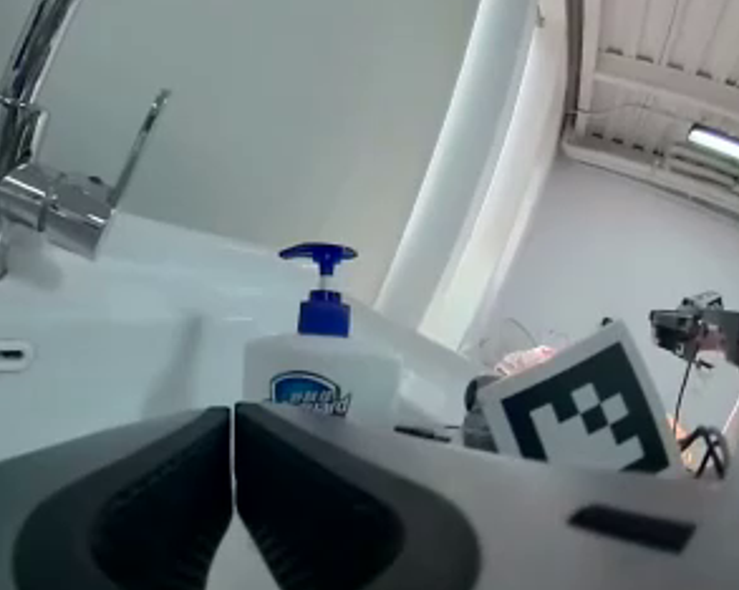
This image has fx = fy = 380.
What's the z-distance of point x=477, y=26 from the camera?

Approximately 132.2 centimeters.

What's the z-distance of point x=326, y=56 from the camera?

Approximately 63.2 centimeters.

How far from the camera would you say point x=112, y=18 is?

Approximately 27.3 centimeters.

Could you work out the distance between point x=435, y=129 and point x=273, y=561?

Approximately 141.5 centimeters.

